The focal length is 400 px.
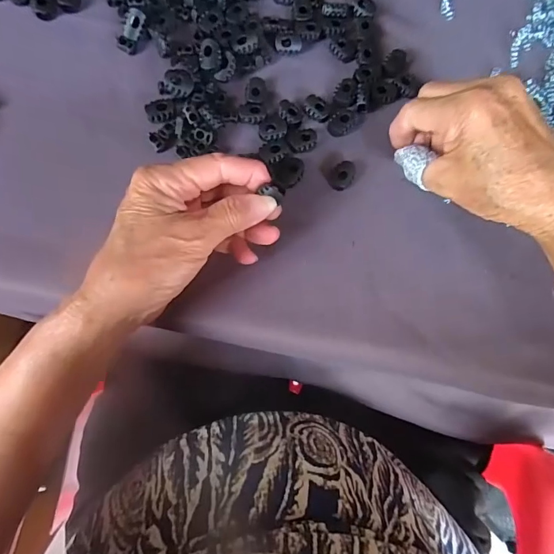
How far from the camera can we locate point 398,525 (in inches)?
10.60

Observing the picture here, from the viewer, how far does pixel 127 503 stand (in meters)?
0.291

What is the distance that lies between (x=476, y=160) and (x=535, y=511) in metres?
0.283

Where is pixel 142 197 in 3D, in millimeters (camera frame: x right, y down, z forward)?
(-75, -45, 226)

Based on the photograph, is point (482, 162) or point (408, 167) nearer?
point (482, 162)

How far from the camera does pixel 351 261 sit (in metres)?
0.305

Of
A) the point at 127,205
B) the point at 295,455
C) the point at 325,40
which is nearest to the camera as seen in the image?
the point at 127,205

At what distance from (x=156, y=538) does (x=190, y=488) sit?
34mm

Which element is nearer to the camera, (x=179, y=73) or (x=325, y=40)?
(x=179, y=73)

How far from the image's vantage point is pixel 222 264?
0.959ft

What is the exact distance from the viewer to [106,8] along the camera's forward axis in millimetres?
318

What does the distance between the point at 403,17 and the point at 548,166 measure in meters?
0.200

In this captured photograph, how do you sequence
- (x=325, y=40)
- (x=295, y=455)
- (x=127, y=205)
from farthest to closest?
(x=325, y=40), (x=295, y=455), (x=127, y=205)

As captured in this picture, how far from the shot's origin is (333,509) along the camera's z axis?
10.15 inches

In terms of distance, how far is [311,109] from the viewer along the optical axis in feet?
1.035

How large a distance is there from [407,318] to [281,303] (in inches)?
3.75

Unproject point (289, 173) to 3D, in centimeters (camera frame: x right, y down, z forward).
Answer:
(0.9, -7.8, 30.4)

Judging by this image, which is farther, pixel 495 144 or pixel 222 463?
pixel 222 463

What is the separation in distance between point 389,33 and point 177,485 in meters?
0.393

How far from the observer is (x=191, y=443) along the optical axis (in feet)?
1.029

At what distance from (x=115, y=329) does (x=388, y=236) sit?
20.1 centimetres

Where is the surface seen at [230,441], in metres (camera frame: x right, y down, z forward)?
(-0.035, 0.124, 0.305)

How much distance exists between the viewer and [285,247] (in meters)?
0.301
